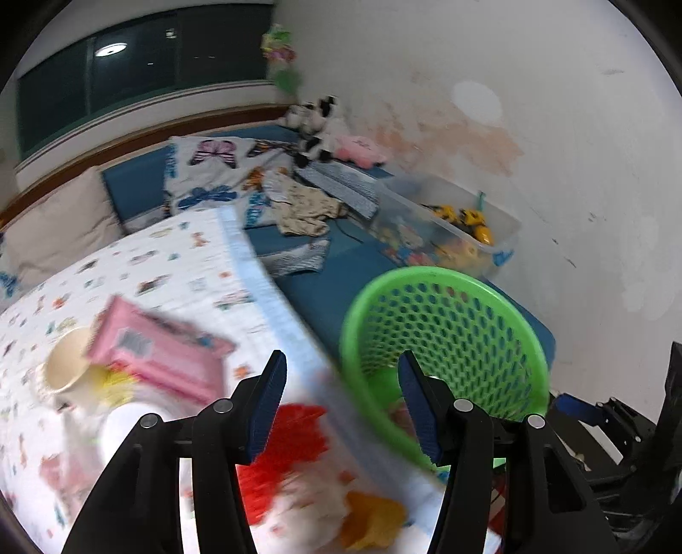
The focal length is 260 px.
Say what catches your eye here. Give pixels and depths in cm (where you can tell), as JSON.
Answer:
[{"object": "white crumpled wad", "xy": [307, 512], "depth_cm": 14.7}, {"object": "paper cup", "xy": [68, 362]}, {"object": "red wrapper", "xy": [285, 456], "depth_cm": 14.6}, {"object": "yellow wrapper", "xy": [375, 524]}, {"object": "butterfly blanket", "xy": [213, 171], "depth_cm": 91.6}, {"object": "pink packet", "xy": [157, 354], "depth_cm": 16.9}]

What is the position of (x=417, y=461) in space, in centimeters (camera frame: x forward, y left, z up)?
(17.9, -6.5, -14.3)

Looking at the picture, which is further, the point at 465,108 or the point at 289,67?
the point at 289,67

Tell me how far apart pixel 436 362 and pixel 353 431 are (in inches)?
11.83

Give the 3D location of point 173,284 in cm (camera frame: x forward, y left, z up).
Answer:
(31.0, 23.0, 0.8)

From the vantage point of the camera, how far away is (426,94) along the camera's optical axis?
0.75 meters

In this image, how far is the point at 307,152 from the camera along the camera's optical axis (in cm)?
112.8

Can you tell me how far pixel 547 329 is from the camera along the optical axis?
707 millimetres

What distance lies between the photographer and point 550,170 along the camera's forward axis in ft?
1.76

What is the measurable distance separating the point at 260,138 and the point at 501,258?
1142mm

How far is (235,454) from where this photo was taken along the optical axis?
2.36 inches

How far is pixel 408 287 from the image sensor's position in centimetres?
35.7

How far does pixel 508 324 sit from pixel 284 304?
0.31m

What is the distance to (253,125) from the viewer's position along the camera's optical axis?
1.15 meters

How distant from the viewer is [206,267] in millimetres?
339

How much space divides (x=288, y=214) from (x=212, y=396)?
0.88 m

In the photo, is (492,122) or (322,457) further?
(492,122)
